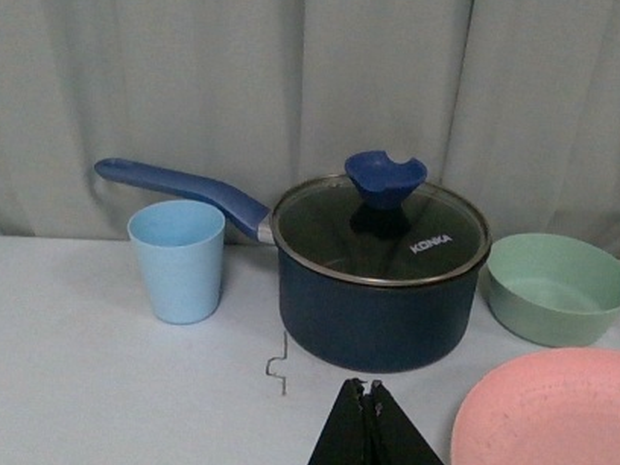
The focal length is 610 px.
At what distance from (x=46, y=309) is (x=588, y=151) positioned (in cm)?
49.4

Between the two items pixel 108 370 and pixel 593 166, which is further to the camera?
pixel 593 166

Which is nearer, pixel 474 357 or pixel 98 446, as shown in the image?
pixel 98 446

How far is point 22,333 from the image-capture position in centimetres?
48.7

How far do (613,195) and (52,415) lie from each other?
1.687 ft

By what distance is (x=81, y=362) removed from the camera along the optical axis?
1.519 ft

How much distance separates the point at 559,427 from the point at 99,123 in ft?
1.433

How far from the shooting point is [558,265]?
0.564 meters

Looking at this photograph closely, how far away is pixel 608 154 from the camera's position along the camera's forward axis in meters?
0.546

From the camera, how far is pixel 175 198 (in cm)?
55.1

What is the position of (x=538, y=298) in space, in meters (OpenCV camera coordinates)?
(0.207, 0.060, 0.552)

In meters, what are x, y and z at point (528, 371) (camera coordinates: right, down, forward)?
(0.152, 0.098, 0.423)

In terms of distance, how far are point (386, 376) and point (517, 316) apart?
0.400ft

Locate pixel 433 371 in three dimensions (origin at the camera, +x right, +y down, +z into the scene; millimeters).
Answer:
(95, 108, 468)

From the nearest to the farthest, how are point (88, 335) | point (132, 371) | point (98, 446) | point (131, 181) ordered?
point (98, 446) < point (132, 371) < point (88, 335) < point (131, 181)

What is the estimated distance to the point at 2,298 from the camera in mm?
524

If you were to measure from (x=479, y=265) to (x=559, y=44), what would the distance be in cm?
18.5

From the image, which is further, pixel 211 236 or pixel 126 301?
pixel 126 301

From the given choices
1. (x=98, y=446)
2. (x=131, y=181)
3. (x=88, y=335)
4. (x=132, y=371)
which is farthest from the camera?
(x=131, y=181)

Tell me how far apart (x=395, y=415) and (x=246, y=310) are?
0.444 meters

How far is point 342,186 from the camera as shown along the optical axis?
0.519 meters

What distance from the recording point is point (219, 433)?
40.6 cm

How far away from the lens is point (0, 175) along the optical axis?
56.3 cm
